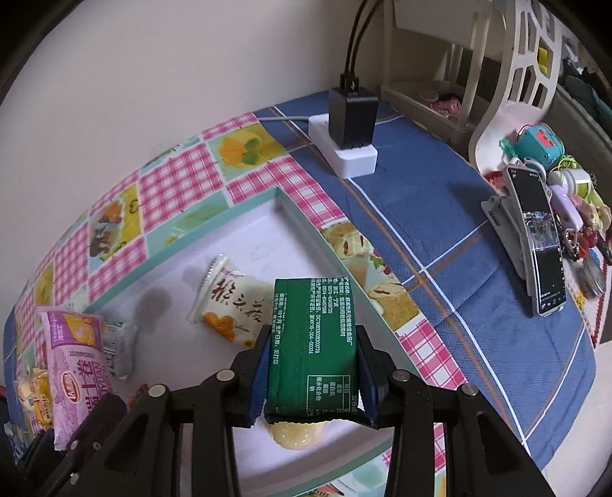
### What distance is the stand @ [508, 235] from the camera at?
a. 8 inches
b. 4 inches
a

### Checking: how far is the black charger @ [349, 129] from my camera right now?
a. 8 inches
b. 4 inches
a

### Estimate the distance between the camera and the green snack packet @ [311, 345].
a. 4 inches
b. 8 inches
a

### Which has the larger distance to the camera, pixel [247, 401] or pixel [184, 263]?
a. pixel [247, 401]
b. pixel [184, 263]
b

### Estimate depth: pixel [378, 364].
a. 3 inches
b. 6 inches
a

